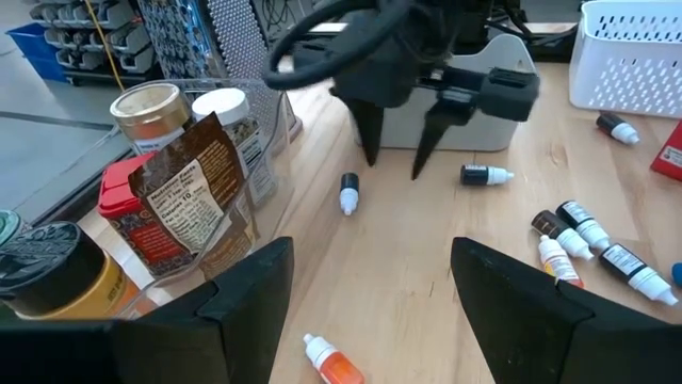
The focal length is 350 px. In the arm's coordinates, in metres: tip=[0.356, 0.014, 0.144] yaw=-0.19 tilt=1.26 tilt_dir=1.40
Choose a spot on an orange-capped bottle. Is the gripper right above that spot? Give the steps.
Orange-capped bottle: at (331, 366)
Going straight down, the gripper lands: below the picture
Error right in the picture ≈ -0.026 m
Error up in the picture ≈ 0.026 m
Picture right, in the arm's axes = (cos(yaw), sin(yaw)) = (cos(-0.19), sin(-0.19)) = (0.982, -0.189)
Picture up, in the arm's axes = (-sin(yaw), cos(yaw)) = (0.189, 0.982)
Move = error right · picture right + error up · picture up = -0.026 · (0.982, -0.189) + 0.026 · (0.189, 0.982) = (-0.021, 0.030) m
Target = tip + move = (0.356, 0.014) + (-0.021, 0.030) = (0.335, 0.044) m
Length of the move = √((-0.021)² + 0.030²) = 0.037 m
Lined up (within 0.02 m)? 0.037 ≥ 0.02, so no
